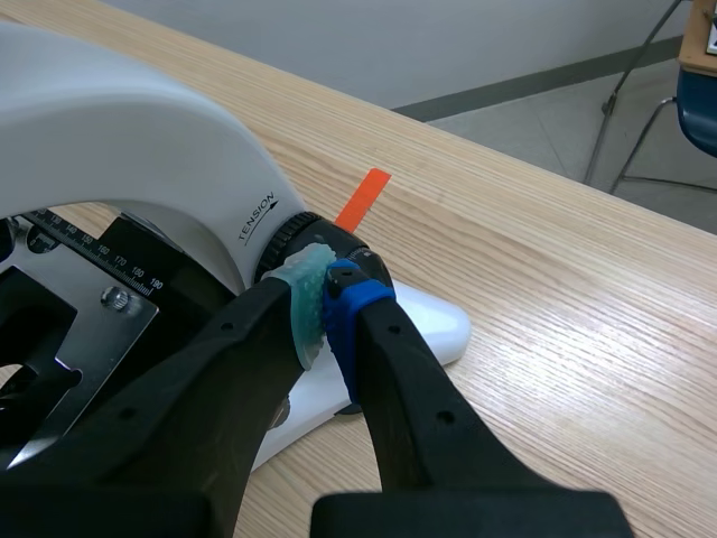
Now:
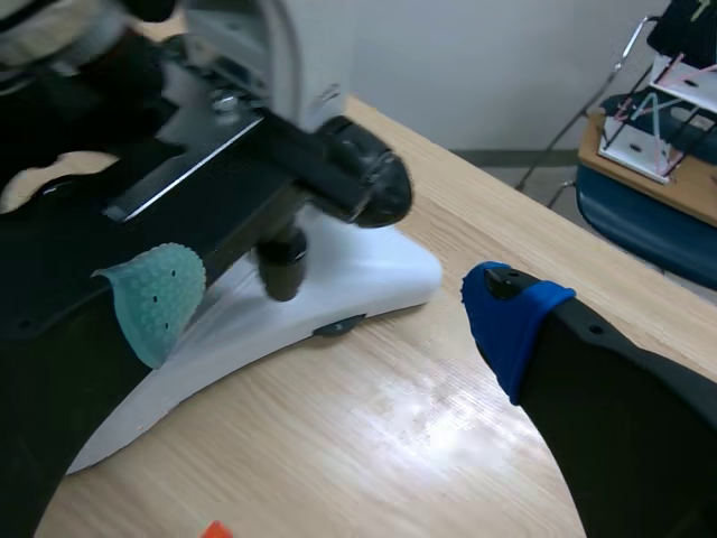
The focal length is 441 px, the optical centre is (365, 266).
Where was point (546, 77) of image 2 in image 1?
out of view
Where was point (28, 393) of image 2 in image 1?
on the gripper
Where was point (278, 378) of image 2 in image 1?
[307, 459]
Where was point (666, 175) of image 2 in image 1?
out of view
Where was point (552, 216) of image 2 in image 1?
[619, 205]
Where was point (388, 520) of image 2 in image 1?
out of view
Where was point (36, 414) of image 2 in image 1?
on the gripper
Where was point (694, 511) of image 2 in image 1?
on the gripper
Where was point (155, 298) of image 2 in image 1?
on the gripper
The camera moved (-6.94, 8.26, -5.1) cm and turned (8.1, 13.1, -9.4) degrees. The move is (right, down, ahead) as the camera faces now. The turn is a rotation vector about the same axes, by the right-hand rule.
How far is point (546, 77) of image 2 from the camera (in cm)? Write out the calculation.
In image 1: out of view, so can't triangulate
Estimated depth ≈ 123.8 cm
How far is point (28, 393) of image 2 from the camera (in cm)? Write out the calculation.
In image 1: it moves with the camera, so can't triangulate
Estimated depth ≈ 7.8 cm
